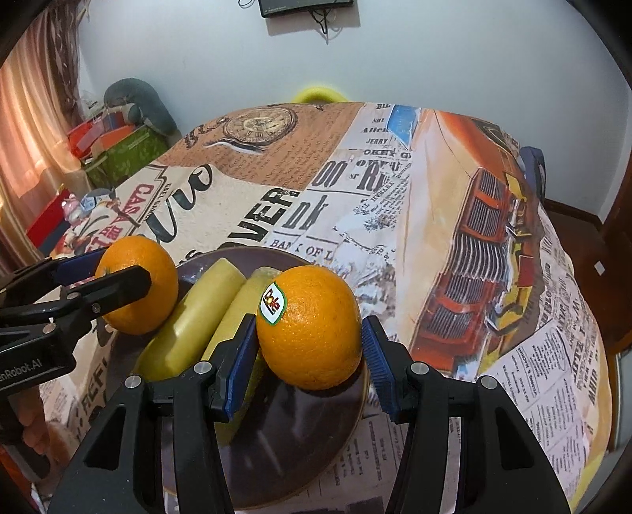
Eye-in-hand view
Operator: If I'm setting the small orange at (308, 314) down, will it need less room than the Dole sticker at (273, 304)?
Robot: no
Operator: Centered and lined up on top of the small orange at (308, 314), would the Dole sticker at (273, 304) extend past both ends of it?
Robot: no
